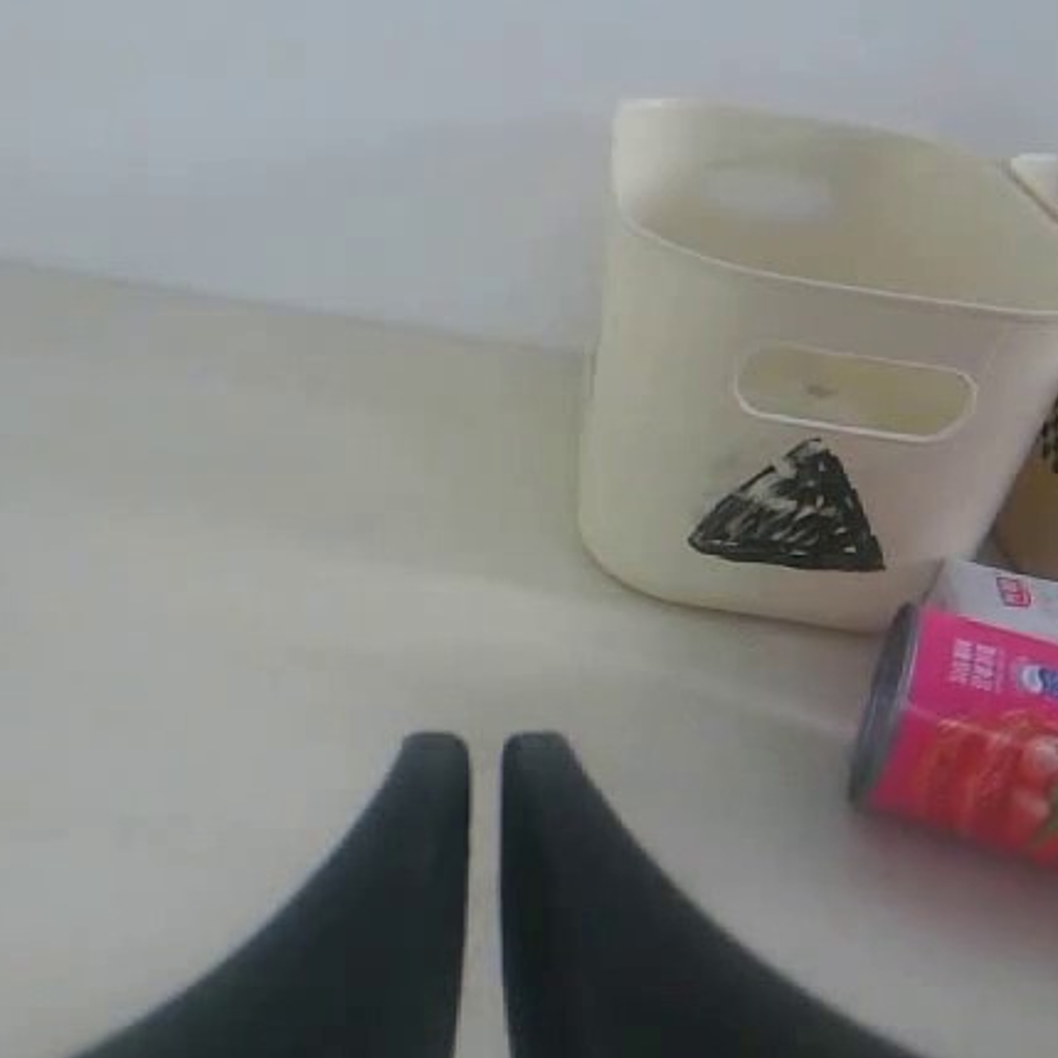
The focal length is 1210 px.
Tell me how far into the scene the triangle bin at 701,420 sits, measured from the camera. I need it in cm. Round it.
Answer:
42
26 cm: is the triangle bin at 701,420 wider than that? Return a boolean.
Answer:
False
